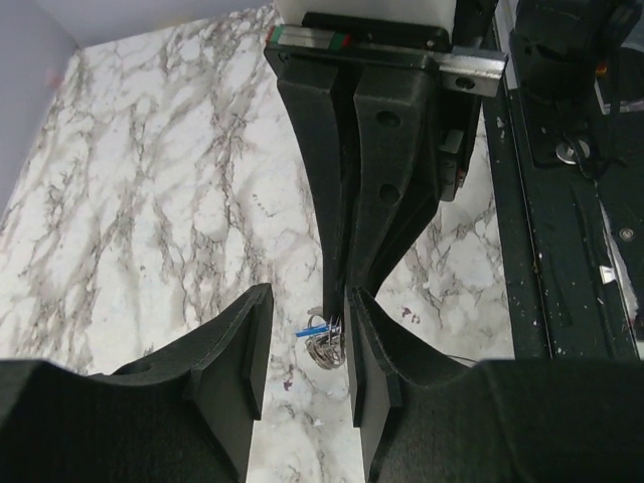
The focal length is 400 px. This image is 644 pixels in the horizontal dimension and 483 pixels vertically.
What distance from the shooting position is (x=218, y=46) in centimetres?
62.9

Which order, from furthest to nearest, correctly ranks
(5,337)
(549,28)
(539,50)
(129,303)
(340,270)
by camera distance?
(5,337) > (129,303) > (539,50) > (549,28) > (340,270)

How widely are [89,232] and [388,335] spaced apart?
0.56 metres

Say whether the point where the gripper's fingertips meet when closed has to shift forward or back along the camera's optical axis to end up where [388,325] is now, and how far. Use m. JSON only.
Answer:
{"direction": "back", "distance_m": 0.044}

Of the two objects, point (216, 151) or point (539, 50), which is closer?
point (539, 50)

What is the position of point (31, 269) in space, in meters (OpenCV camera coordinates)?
(-0.409, 0.032, 0.543)

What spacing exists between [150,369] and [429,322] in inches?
13.02

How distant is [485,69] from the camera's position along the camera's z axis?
0.12m

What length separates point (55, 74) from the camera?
72.1cm

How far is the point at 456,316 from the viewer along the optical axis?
1.209 ft

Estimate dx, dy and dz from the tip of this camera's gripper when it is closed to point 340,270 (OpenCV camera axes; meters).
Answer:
(0.014, -0.008, 0.029)

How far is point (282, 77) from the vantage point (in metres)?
0.13

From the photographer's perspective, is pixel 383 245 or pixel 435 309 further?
pixel 435 309

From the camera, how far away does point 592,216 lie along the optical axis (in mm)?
370

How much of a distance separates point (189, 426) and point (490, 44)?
552mm

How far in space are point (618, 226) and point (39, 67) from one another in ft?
2.94

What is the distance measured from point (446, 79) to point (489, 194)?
0.31 metres

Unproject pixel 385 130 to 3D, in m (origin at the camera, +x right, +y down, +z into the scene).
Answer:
(0.019, -0.037, 0.127)

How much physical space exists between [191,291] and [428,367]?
16.56 inches

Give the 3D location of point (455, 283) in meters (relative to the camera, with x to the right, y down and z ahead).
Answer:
(0.126, 0.036, 0.381)

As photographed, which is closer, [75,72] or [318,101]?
[318,101]

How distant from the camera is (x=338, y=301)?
7.35 inches

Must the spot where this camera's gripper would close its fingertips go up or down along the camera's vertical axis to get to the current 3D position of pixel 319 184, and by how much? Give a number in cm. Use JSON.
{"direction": "up", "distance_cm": 4.4}

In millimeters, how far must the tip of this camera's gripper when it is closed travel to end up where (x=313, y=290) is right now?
269

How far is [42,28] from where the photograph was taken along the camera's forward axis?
70.2cm

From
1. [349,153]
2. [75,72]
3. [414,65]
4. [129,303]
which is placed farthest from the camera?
[75,72]

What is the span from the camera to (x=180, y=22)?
701mm
